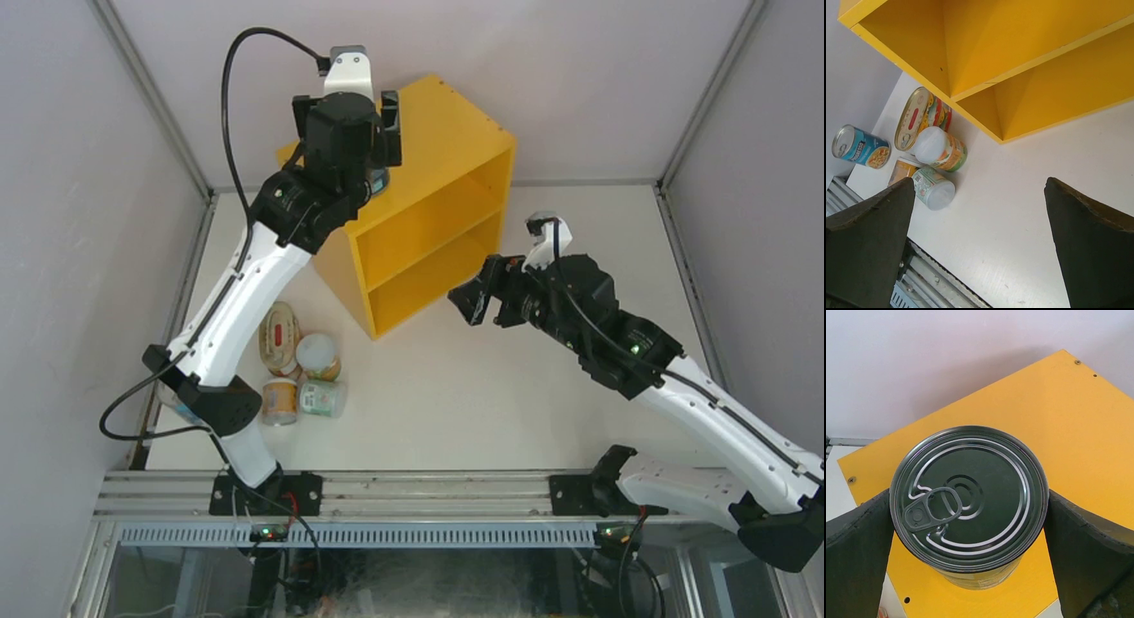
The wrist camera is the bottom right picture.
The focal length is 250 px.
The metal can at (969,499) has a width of 8 cm.
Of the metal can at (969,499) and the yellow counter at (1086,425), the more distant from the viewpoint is the yellow counter.
